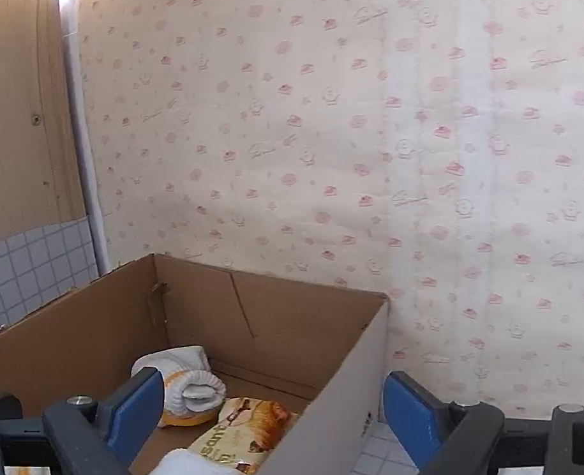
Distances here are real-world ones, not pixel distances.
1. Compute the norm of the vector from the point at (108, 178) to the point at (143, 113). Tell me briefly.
roughly 0.080 meters
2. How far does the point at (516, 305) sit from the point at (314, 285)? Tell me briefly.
Looks like 0.143 meters.
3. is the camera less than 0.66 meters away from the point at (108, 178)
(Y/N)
Y.
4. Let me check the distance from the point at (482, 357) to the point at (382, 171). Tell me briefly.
Approximately 0.144 meters.
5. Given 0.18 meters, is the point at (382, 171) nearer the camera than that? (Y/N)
N.
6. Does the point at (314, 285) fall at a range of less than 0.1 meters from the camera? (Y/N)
N.
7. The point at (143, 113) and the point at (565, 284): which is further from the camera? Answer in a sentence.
The point at (143, 113) is the more distant one.
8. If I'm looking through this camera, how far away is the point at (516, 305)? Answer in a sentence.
That's 0.280 meters.
